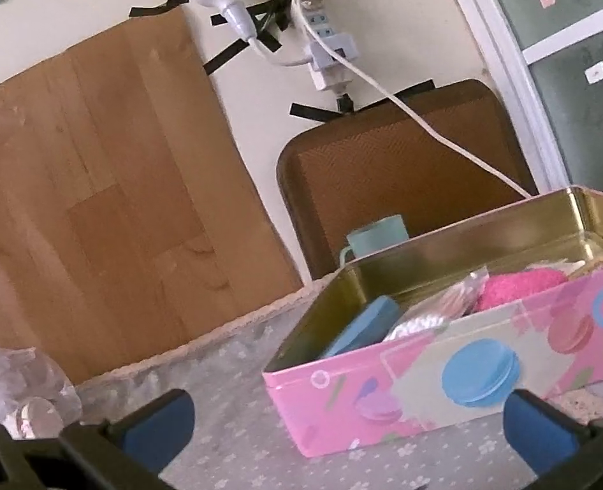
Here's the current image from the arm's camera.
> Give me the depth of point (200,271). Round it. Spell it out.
sixty-six centimetres
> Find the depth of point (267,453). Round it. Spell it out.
thirty-four centimetres
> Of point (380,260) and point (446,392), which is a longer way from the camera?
point (380,260)
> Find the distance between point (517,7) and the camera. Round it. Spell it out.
fifty-six centimetres
